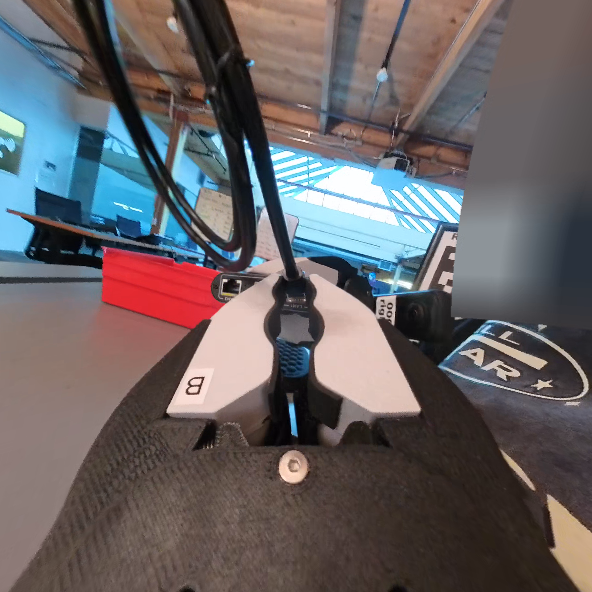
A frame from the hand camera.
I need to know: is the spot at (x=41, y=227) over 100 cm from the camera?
yes
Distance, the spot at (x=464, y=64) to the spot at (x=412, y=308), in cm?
Around 374.6 cm.
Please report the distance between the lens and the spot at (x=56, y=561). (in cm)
4.1 cm from the camera.
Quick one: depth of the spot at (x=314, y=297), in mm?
107 mm from the camera.
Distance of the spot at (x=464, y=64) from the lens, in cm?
It's 257.9 cm away.
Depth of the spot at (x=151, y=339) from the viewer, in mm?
362 mm from the camera.
